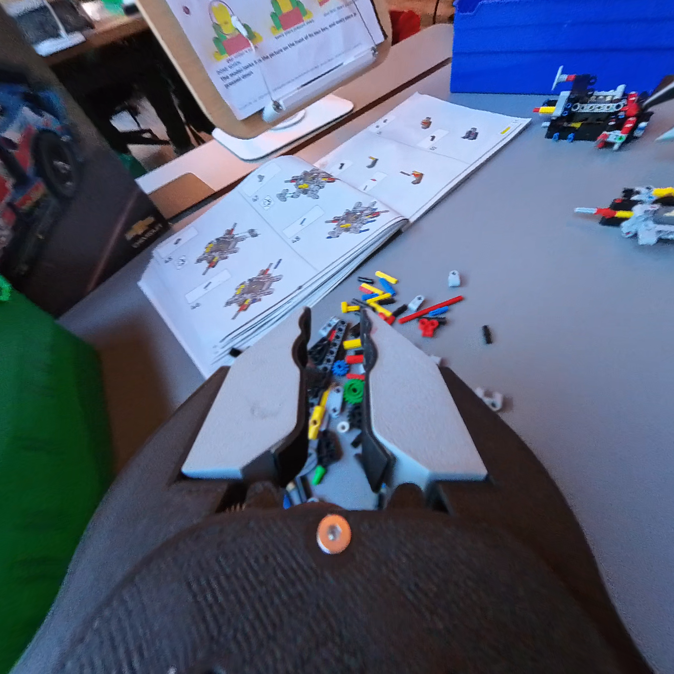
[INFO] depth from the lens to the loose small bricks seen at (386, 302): 270 mm.
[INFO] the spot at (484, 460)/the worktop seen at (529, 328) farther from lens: The worktop seen at (529, 328).
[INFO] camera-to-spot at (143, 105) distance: 2117 mm.
